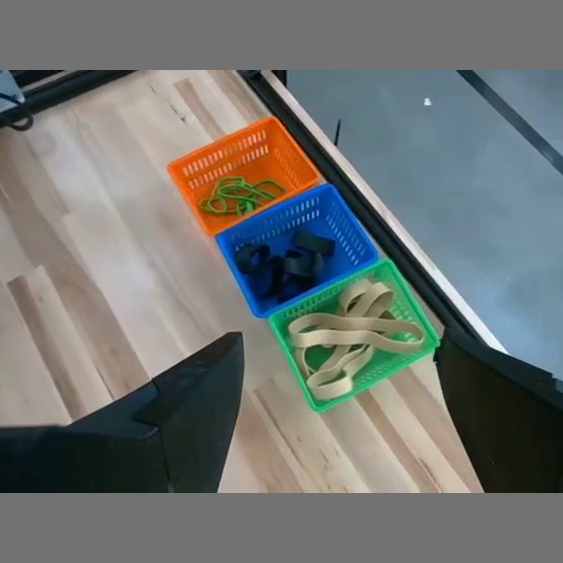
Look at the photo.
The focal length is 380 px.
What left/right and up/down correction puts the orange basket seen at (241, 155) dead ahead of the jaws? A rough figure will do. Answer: left: 10 centimeters, up: 4 centimeters
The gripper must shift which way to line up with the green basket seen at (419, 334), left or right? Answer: right
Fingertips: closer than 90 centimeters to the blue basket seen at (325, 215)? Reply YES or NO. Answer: YES
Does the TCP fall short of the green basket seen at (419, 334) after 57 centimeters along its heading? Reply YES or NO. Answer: NO
